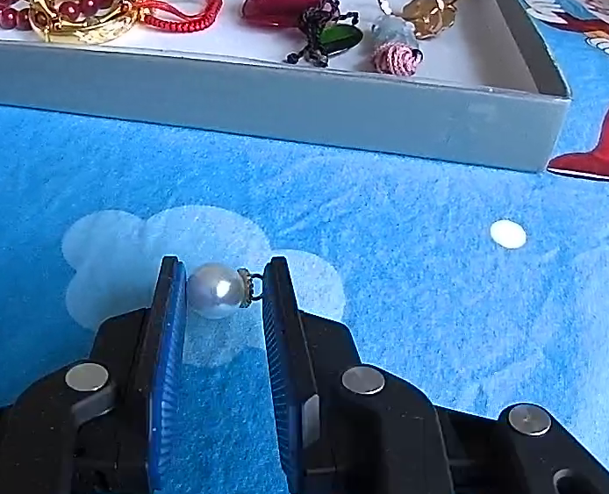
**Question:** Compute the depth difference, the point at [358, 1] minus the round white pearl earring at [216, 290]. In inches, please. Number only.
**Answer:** 5.8

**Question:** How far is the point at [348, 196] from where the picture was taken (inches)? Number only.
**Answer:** 6.9

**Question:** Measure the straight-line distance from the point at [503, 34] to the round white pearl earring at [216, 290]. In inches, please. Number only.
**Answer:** 7.8

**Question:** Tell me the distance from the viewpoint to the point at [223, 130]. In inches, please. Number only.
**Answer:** 7.5

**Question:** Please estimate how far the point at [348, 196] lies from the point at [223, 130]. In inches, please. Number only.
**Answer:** 2.1

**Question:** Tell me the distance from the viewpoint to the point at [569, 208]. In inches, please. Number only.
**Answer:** 7.0

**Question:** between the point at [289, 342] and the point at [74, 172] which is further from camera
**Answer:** point at [74, 172]

